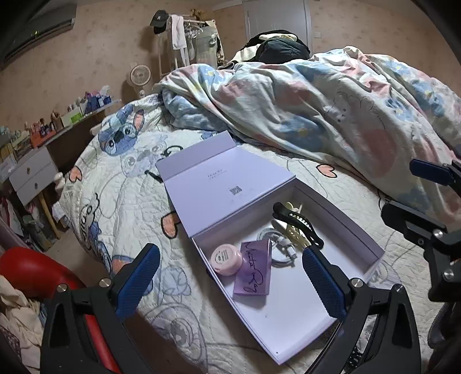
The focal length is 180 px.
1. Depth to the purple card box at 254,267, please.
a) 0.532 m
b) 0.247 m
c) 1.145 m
b)
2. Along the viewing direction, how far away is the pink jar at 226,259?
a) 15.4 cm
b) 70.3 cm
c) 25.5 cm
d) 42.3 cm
c)
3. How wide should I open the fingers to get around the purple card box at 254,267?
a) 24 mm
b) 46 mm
b)
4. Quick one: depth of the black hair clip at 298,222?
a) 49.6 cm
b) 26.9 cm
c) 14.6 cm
b)
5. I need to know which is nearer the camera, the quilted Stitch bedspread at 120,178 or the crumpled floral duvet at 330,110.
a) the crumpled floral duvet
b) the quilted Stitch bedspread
a)
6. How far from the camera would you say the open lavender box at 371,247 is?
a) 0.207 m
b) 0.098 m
a)
